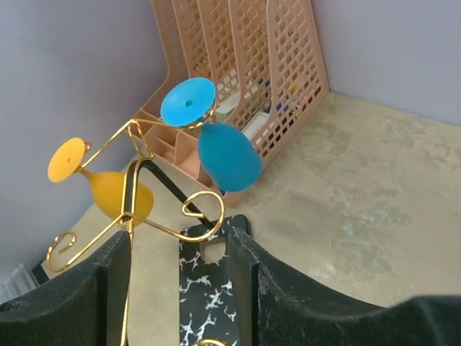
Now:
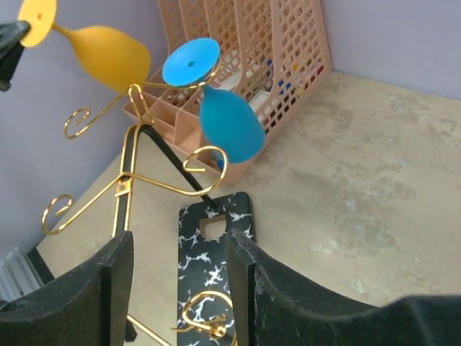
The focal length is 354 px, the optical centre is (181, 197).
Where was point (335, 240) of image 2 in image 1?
[332, 264]
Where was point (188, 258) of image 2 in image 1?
[189, 281]
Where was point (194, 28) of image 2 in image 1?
[193, 49]
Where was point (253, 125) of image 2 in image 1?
[250, 156]
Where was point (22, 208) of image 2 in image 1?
[27, 226]
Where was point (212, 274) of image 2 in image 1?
[212, 297]
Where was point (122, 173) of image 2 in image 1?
[123, 212]
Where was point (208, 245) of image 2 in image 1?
[209, 268]
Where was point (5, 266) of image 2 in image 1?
[11, 283]
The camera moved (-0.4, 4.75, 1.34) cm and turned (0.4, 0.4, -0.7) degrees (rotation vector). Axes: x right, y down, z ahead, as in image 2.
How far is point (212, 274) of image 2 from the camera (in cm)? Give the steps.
In image 1: (212, 297)
Lens distortion: small
With the camera's turn undone = (212, 297) rotated by (-0.4, -0.4, 0.7) degrees = (208, 300)
Parallax in y = 300 − 274 = 26 px
Pixels from centre = 300 − 197 = 103 px
Depth = (focal length × move down − pixels from centre × move ahead) / parallax = (354 × 4.75 − 103 × 1.34) / 26 = (1681.5 − 138.02) / 26 = 1543.48 / 26 = 59.4 cm
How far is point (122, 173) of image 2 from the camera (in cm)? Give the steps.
In image 1: (123, 212)
Lens distortion: small
With the camera's turn undone = (123, 212) rotated by (-0.4, -0.4, 0.7) degrees = (120, 214)
Parallax in y = 214 − 173 = 41 px
Pixels from centre = 214 − 197 = 17 px
Depth = (focal length × move down − pixels from centre × move ahead) / parallax = (354 × 4.75 − 17 × 1.34) / 41 = (1681.5 − 22.78) / 41 = 1658.72 / 41 = 40.5 cm
